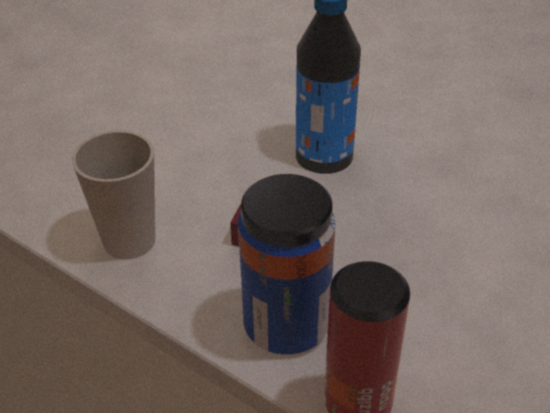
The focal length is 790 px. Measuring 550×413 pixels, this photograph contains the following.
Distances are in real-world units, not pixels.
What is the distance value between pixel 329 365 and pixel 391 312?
0.08 meters

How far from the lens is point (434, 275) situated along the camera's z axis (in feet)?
2.32

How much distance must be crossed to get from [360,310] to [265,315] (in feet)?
0.40

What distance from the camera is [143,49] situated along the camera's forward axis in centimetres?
99.3

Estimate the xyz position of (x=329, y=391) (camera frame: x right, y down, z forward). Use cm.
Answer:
(4.0, 13.6, 58.1)

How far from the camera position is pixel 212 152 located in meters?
0.84

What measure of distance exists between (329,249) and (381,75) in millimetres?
420

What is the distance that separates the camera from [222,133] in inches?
33.97

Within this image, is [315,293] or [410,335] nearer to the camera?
[315,293]

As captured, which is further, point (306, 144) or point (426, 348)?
point (306, 144)

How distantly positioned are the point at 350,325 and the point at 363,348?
0.02 m

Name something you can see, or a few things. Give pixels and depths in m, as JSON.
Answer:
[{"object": "jar", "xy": [286, 261], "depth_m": 0.563}, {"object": "bottle", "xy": [326, 90], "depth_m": 0.742}, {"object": "cup", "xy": [121, 197], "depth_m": 0.663}, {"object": "can", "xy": [364, 337], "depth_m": 0.515}]

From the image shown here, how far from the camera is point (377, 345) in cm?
52.0

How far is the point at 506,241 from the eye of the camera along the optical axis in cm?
73.7

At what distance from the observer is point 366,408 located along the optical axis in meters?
0.57

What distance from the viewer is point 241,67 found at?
3.150ft

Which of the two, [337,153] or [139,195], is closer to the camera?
[139,195]

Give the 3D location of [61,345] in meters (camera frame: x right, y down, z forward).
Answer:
(-0.420, 0.273, 1.550)
